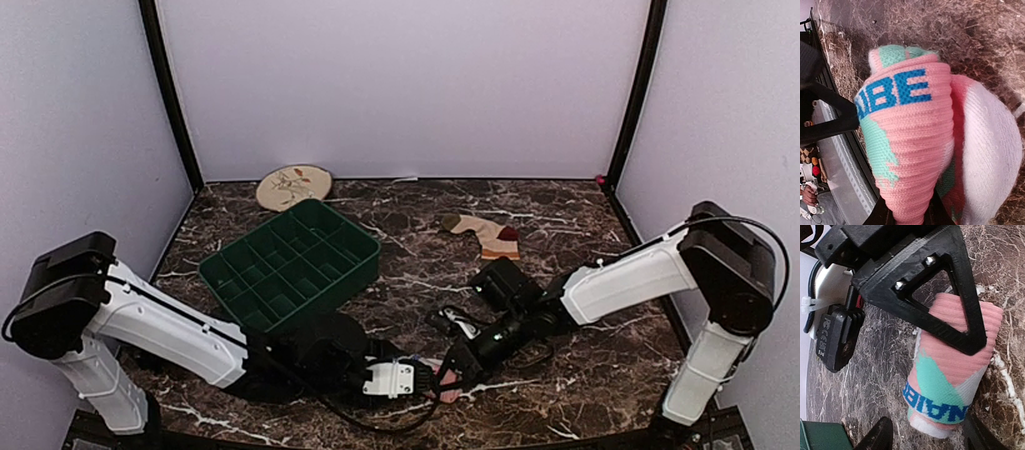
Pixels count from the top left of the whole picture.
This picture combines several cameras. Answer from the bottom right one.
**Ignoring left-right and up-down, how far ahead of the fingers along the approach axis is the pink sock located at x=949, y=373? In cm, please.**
~2.1 centimeters

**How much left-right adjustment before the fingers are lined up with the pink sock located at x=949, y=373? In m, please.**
0.014 meters to the right

